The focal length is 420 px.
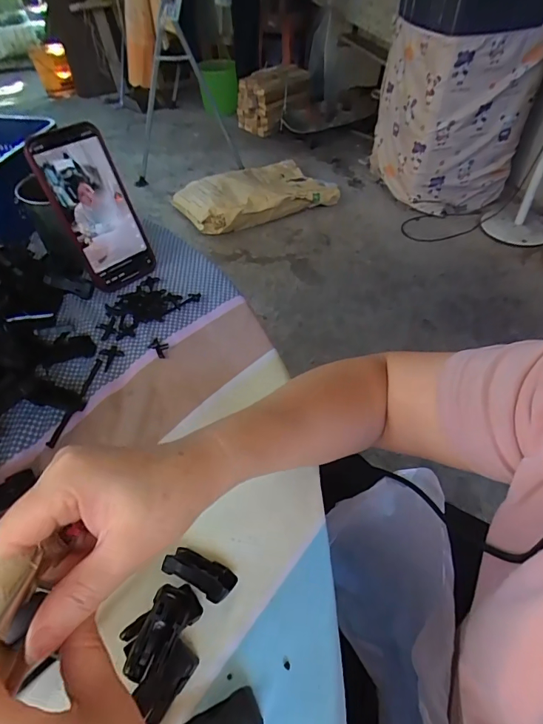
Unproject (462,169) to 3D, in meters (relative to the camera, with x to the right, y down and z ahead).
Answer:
(0.972, -0.980, 2.130)

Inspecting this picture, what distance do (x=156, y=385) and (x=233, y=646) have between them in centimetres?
21.3

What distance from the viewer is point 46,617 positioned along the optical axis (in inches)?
7.00

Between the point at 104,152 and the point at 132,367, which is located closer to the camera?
the point at 132,367

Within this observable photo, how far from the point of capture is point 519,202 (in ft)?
6.898

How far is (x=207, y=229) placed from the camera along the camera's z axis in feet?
6.496

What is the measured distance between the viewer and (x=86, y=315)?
0.446 meters

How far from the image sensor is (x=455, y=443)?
0.980 feet

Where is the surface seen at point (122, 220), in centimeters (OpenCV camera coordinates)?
(-16.7, -15.8, 46.9)

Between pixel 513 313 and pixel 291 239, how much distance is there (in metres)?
1.053

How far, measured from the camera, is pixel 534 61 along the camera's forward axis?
73.85 inches

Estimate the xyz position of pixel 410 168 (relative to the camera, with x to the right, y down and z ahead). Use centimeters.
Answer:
(70.9, -98.9, 214.1)

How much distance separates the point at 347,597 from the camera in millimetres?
580

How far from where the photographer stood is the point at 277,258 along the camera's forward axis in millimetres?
1959

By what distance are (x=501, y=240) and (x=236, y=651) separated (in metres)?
2.336

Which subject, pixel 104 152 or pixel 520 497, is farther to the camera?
pixel 104 152

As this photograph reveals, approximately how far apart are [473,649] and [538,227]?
243.4cm

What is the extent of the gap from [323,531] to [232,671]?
10.1cm

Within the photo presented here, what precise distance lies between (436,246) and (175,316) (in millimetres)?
1883

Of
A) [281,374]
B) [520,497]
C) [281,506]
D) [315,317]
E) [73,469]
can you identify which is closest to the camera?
[73,469]

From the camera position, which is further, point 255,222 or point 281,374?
point 255,222

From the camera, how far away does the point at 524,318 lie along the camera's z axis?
164.5 cm

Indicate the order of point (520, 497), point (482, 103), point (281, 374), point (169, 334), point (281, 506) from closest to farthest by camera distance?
point (520, 497) → point (281, 506) → point (281, 374) → point (169, 334) → point (482, 103)
